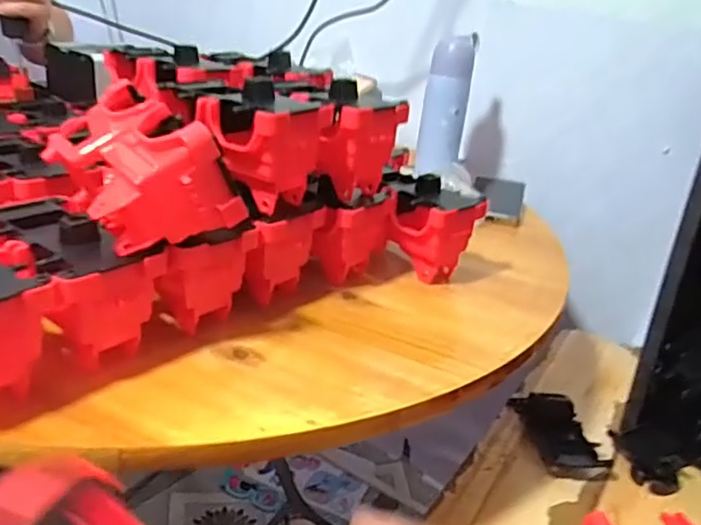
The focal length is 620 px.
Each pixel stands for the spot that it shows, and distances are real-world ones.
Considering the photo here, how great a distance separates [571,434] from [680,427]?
115 millimetres

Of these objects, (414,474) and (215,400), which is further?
(414,474)

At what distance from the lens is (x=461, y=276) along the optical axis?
2.192 feet

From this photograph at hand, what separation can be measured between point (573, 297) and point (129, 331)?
920 millimetres

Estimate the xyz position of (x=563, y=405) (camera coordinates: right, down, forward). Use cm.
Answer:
(24.8, 16.7, 71.8)

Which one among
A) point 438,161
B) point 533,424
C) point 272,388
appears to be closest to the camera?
point 272,388

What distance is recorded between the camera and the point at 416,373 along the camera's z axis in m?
0.50

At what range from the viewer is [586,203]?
1.07m

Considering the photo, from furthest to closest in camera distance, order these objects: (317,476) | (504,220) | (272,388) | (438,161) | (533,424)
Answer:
(317,476) → (438,161) → (504,220) → (533,424) → (272,388)

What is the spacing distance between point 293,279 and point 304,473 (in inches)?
35.01

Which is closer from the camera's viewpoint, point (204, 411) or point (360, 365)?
point (204, 411)

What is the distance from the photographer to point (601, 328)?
1123 millimetres

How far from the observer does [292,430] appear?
41.7cm

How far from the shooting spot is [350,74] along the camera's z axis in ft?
3.93

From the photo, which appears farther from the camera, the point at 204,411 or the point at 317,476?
the point at 317,476

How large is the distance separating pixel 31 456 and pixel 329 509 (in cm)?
100.3

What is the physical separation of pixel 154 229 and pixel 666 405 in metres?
0.58

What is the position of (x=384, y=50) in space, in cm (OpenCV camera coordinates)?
(6.4, -39.6, 115.2)

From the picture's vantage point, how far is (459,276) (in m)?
0.67

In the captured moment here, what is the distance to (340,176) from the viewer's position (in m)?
0.56

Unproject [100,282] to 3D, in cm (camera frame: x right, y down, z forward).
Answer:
(-16.2, 1.3, 40.1)

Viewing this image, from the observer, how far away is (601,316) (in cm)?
111.4

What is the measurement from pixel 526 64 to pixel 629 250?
359 mm
